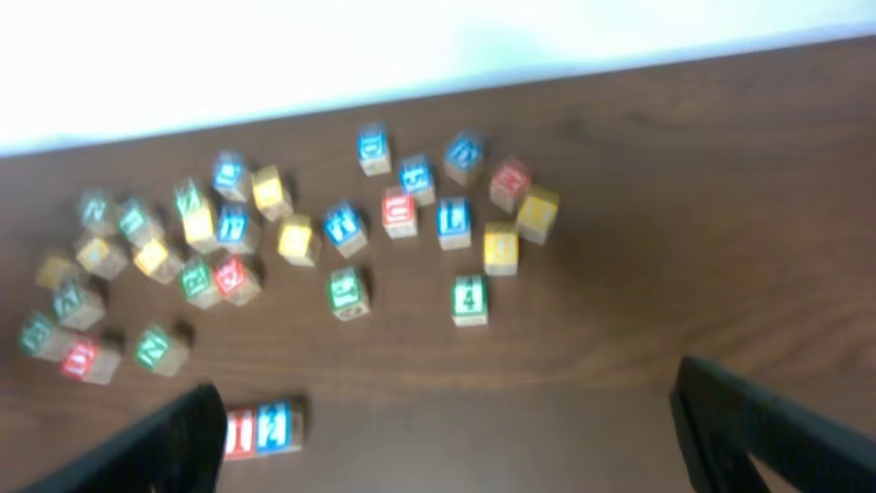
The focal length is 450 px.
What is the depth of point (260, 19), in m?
0.447
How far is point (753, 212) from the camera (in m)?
0.426
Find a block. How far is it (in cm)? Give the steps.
Pixel: (342, 223)
Edge pixels: (331, 209), (358, 250)
Apparent size = sqrt((358 - 331)**2 + (250 - 209)**2) = 49 px
True size ~ 5.1 cm
Depth = focal length * true size / apparent size = 450 * 5.1 / 49 = 46.8 cm
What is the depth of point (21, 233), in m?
0.544
